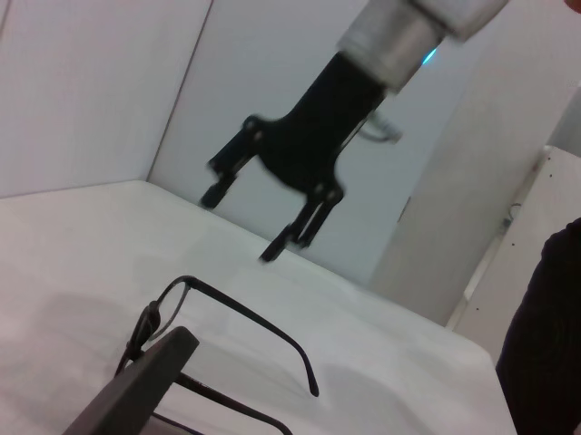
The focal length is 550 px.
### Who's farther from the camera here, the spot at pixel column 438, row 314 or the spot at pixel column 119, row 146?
The spot at pixel column 438, row 314.

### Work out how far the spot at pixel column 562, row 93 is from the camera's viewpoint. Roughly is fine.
The depth is 184 cm.

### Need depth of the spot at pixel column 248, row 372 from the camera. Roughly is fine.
About 47 cm.

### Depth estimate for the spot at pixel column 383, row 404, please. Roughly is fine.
51 cm or so.

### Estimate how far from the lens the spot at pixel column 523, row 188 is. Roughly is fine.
192 cm from the camera.

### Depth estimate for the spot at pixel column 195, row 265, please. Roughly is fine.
Close to 64 cm.

